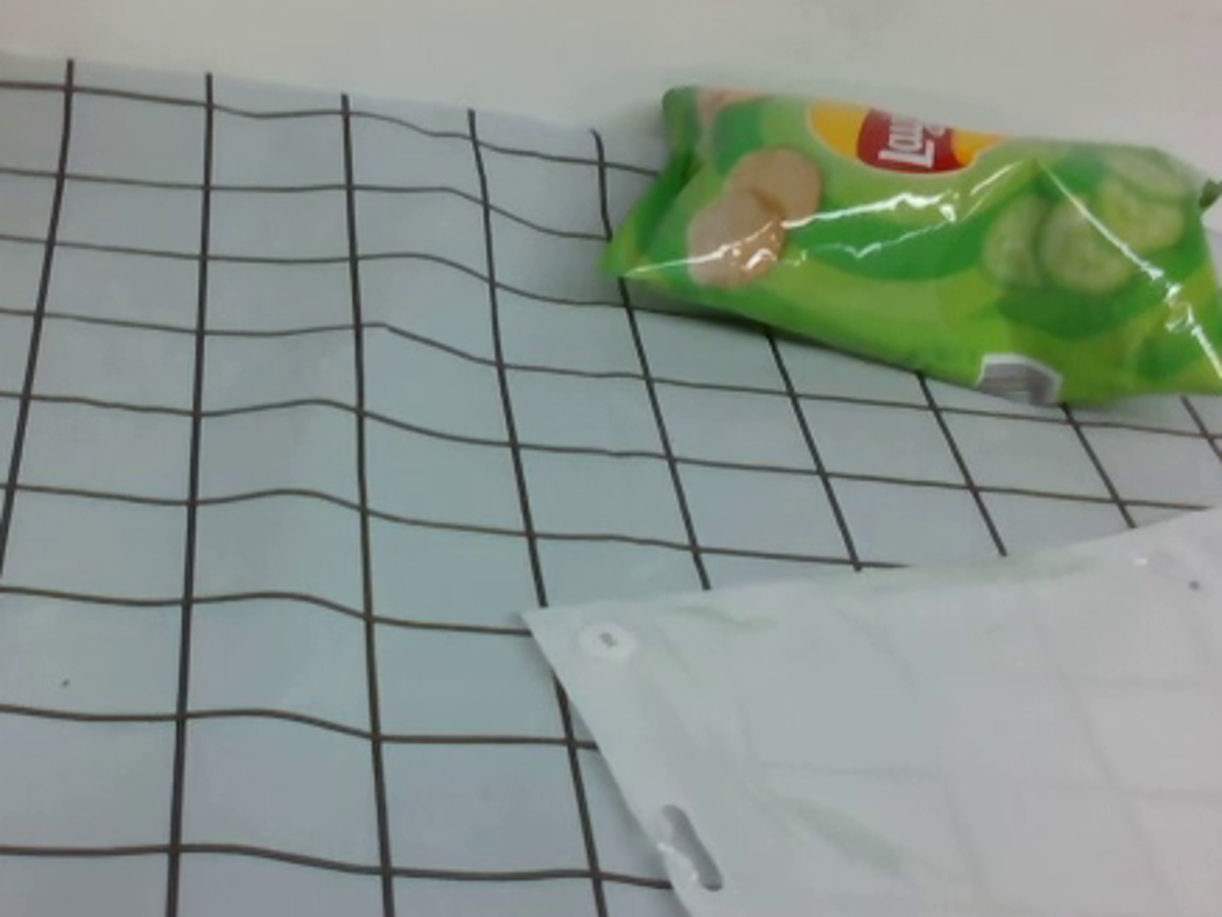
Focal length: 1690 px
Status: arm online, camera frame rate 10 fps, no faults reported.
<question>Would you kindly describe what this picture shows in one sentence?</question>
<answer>A green Lay's packet and a translucent white plastic sheet or bag with a slot-shaped hole lie on a pale cloth with a dark grid pattern.</answer>
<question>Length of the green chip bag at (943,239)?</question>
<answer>20.9 centimeters</answer>
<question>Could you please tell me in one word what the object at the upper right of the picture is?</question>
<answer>Chips</answer>
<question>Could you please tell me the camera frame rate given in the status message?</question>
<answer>10 fps</answer>
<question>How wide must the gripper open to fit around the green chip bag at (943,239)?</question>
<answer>8.6 centimeters</answer>
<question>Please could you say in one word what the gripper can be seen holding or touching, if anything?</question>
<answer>Nothing</answer>
